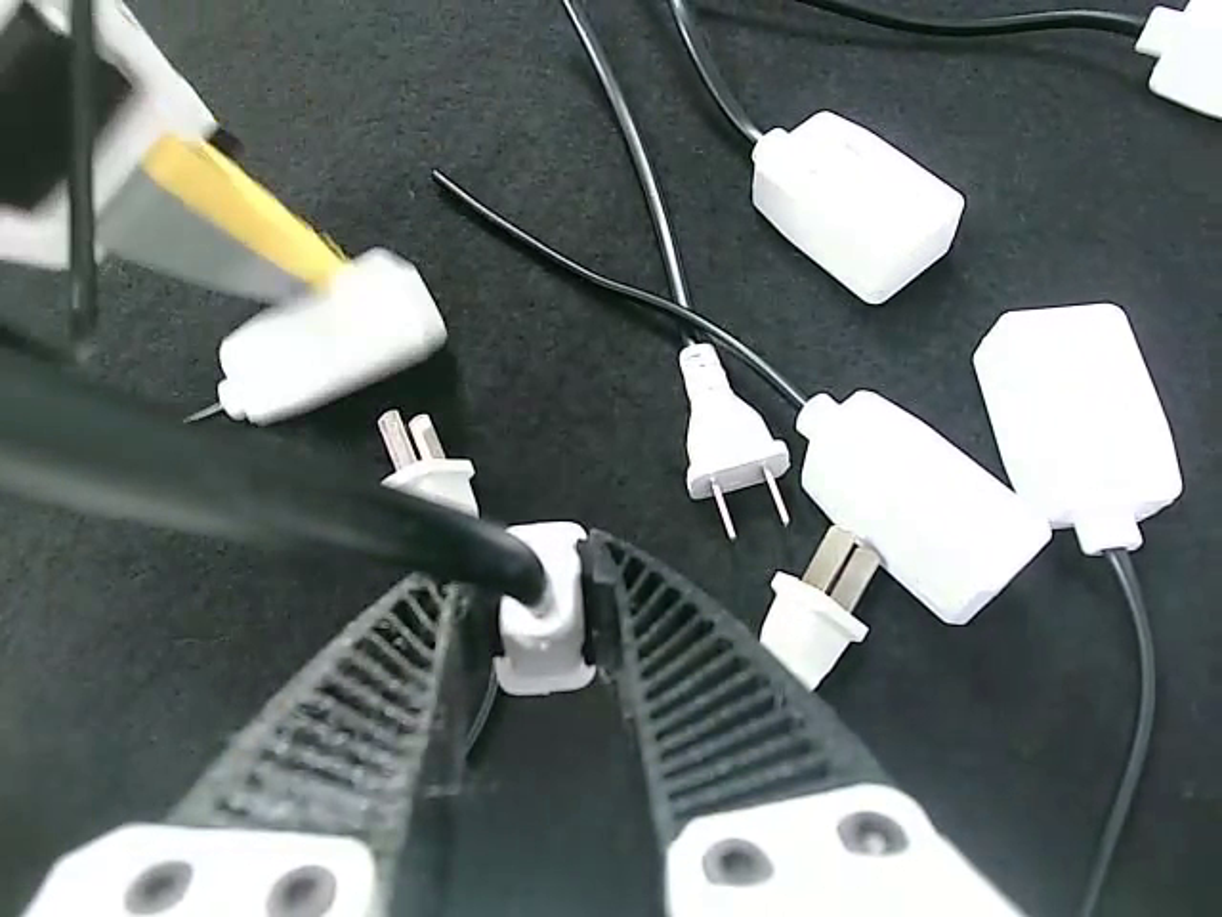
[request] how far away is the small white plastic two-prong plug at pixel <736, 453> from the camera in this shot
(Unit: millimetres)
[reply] The depth is 199 millimetres.
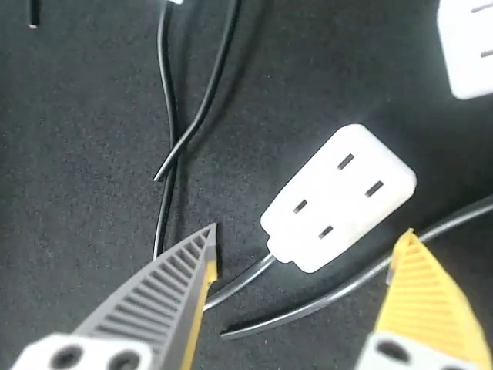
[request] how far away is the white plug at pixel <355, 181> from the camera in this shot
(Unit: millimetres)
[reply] The depth is 103 millimetres.
